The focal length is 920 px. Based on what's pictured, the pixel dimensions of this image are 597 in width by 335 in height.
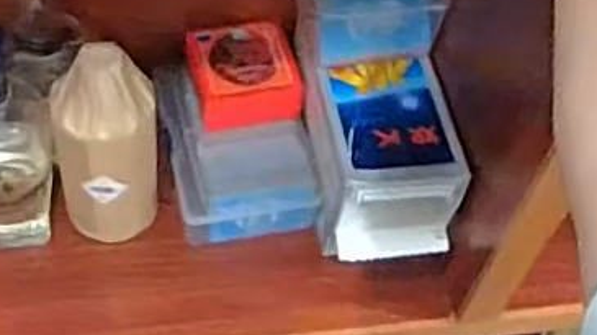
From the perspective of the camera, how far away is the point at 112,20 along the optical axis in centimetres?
78.5

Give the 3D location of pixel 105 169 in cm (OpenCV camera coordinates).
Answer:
(-14.5, 0.1, 68.1)

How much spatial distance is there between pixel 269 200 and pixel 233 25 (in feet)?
0.521

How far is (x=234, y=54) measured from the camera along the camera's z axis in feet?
2.603

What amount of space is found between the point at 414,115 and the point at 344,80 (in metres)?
0.062

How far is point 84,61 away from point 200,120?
0.176 metres

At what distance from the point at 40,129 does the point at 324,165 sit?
227 mm

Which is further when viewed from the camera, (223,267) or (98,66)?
(223,267)

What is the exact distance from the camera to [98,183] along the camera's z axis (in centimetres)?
69.9

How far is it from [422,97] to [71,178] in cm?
28.4

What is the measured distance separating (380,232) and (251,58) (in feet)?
0.617

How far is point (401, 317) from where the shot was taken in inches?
31.04

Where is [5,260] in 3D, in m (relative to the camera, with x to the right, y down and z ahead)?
(-0.251, 0.080, 0.768)

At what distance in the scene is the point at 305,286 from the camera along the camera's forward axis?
2.647ft

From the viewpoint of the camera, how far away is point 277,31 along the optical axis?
2.631 feet

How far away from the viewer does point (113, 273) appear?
2.601 ft

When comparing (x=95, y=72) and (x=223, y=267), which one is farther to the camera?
(x=223, y=267)

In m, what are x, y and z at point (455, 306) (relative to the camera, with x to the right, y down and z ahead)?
(0.128, 0.115, 0.779)

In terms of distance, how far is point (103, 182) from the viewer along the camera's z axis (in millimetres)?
698

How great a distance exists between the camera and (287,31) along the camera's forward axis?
2.679 feet
